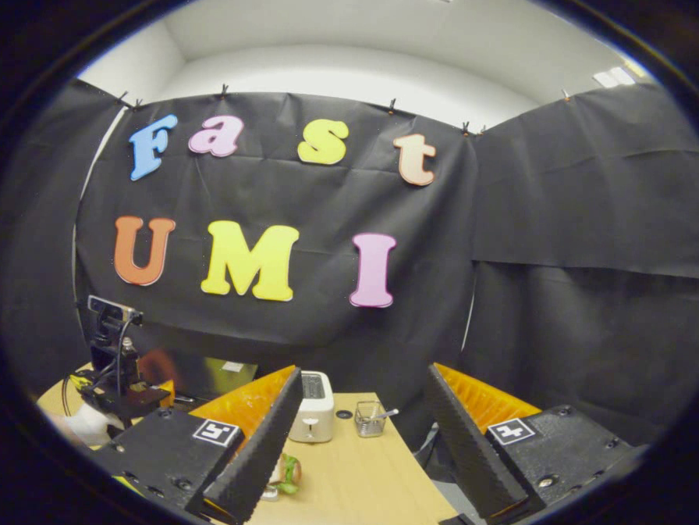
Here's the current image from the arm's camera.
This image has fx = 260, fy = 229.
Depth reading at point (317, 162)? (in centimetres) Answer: Close to 92 cm.
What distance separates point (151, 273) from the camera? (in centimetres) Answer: It's 72 cm away.
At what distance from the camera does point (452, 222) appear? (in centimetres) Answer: Roughly 100 cm.
